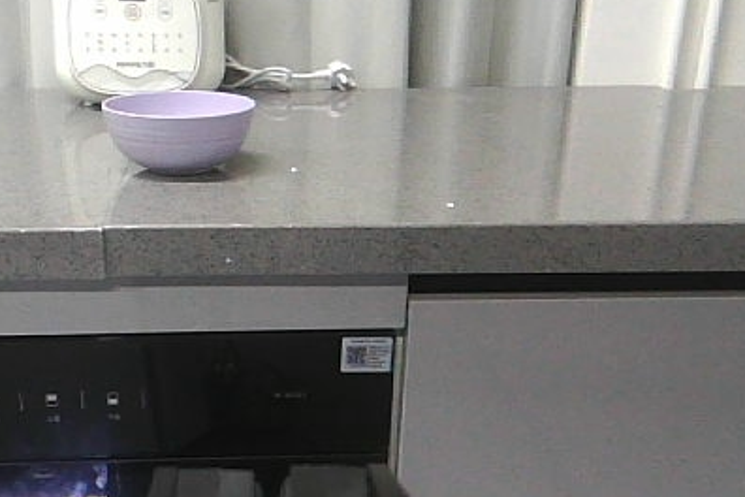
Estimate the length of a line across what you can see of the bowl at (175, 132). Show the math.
Actual span ≈ 11.6 cm
Edge pixels: (110, 132), (247, 132)
Apparent span = 247 - 110 = 137 px
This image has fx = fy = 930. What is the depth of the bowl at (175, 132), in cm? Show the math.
Distance = focal length * actual span / apparent span = 930 * 11.6 / 137 = 78.7 cm
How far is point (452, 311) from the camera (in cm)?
71.4
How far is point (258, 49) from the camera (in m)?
1.264
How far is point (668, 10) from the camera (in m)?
1.266
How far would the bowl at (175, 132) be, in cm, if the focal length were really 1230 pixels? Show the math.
Distance = focal length * actual span / apparent span = 1230 * 11.6 / 137 = 104.1 cm
